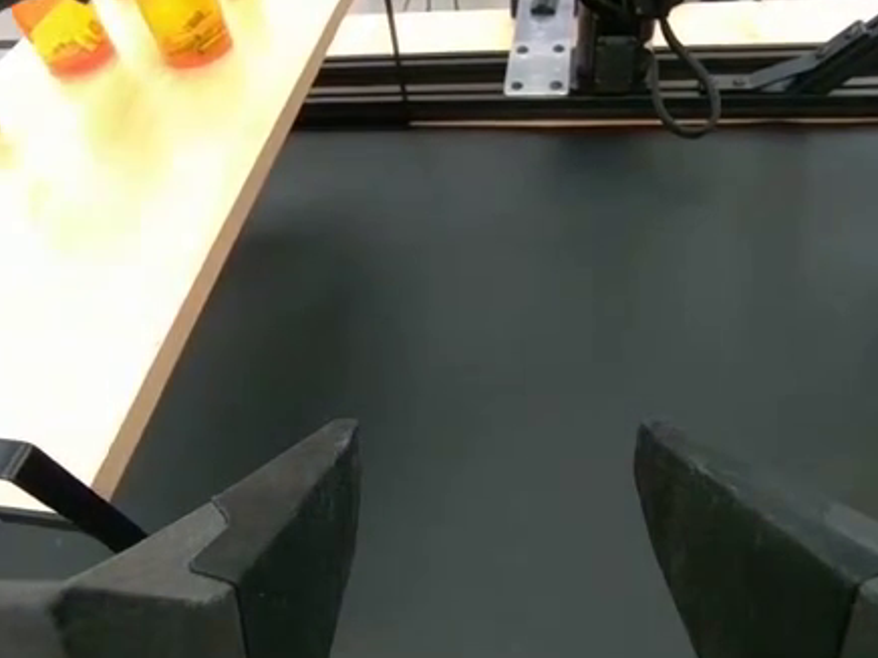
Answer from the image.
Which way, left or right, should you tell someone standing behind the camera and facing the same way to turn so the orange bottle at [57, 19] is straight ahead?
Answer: left
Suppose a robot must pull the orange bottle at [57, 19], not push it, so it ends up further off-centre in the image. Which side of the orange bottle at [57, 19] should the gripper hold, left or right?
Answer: left
